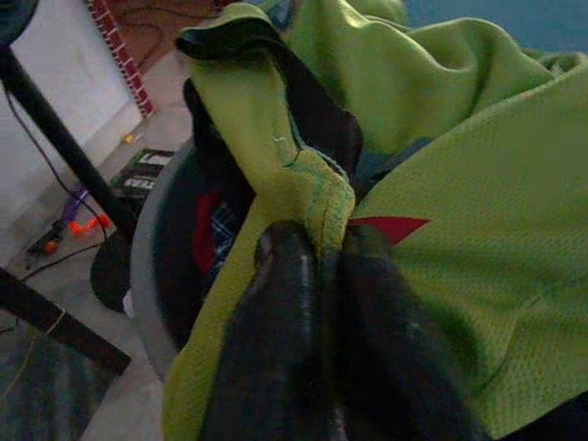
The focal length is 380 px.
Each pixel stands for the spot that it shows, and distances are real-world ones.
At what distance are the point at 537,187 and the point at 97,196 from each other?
2.705ft

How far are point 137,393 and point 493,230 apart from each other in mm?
841

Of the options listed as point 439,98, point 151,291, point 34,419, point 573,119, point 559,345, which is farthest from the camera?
point 34,419

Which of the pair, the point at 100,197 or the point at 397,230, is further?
the point at 100,197

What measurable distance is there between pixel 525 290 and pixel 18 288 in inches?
26.07

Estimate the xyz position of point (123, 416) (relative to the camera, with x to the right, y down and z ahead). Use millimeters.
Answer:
(-344, 389, 741)

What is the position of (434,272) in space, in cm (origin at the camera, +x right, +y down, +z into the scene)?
(3.7, 1.4, 10.0)

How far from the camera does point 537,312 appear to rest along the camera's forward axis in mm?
94

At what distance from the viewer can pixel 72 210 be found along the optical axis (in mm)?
1069

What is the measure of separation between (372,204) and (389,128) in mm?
57

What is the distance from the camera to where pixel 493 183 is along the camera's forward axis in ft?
0.36

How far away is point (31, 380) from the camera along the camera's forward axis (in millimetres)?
801

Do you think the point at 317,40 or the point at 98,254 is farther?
the point at 98,254

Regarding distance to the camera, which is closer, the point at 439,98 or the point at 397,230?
the point at 397,230

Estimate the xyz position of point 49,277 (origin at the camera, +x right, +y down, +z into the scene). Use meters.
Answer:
(-0.634, 0.146, 0.954)

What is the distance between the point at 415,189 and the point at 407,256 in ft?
0.07

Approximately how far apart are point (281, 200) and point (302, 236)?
0.087 ft

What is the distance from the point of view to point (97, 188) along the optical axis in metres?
0.76

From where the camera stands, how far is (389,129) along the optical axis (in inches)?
5.80

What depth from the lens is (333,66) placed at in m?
0.16

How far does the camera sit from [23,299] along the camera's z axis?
56.4 centimetres

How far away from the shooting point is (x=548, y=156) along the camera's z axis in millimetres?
113

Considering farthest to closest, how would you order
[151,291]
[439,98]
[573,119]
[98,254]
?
[98,254]
[151,291]
[439,98]
[573,119]
